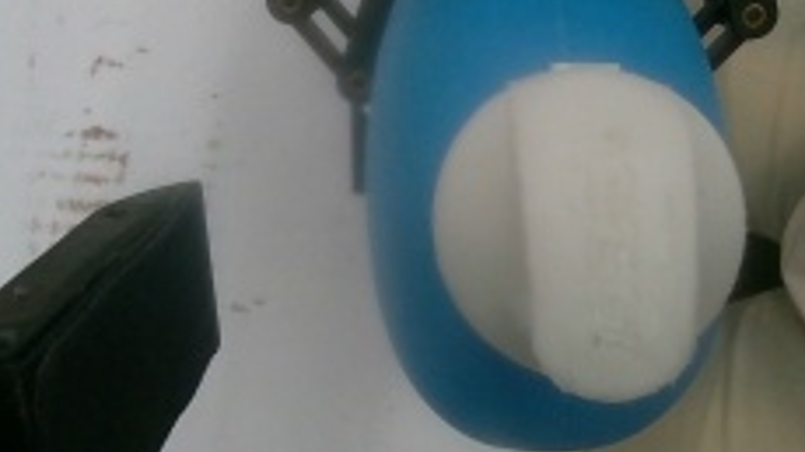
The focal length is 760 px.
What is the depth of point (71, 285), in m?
0.073
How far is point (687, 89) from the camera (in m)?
0.099
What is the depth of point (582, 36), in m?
0.096
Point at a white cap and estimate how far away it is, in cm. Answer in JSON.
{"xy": [586, 194], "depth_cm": 7.1}
